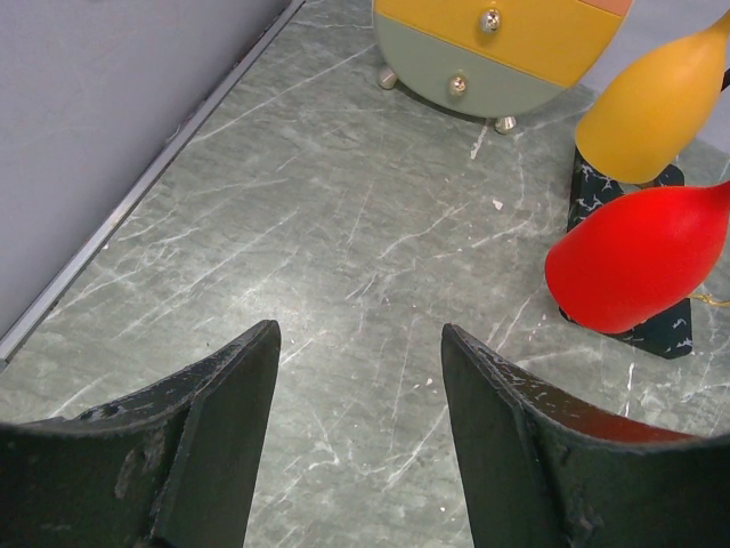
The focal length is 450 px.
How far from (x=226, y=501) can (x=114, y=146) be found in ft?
1.303

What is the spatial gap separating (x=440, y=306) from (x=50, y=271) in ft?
1.147

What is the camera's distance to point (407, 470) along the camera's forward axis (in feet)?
1.185

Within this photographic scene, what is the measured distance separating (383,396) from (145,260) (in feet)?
0.786

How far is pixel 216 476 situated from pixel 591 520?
0.066 meters

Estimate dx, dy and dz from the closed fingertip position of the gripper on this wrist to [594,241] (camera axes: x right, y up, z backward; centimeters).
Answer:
(14.7, 4.2, -13.6)

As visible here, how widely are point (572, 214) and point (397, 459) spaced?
335 millimetres

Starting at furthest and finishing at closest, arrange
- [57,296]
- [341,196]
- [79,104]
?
[341,196]
[57,296]
[79,104]

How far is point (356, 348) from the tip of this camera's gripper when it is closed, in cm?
25.0

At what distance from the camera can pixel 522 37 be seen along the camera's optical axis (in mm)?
424

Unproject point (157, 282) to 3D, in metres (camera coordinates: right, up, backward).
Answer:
(-0.178, -0.005, -0.384)

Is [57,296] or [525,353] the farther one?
[525,353]

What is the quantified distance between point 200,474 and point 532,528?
0.187 feet

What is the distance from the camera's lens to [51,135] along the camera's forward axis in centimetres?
32.7

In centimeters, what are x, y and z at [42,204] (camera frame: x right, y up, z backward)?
(-25.2, 5.6, -34.7)

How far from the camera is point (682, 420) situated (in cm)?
43.2

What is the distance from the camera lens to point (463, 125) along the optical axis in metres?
0.541

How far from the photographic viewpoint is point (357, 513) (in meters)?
0.341

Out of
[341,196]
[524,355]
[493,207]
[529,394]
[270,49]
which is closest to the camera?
[529,394]

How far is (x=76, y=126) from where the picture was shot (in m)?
0.346

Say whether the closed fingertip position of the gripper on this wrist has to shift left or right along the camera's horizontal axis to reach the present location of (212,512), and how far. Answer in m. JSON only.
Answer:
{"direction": "left", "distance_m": 0.031}

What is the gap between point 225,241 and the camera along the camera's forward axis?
0.413m

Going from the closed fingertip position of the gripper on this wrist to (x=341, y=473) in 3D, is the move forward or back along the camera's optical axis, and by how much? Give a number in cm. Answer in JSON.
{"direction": "forward", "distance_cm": 20.1}

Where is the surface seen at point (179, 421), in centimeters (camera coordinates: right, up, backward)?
(-3.0, -2.4, -7.2)

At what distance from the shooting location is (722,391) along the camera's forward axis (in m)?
0.456

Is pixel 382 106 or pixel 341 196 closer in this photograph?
pixel 341 196

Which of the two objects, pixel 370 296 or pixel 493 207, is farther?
pixel 493 207
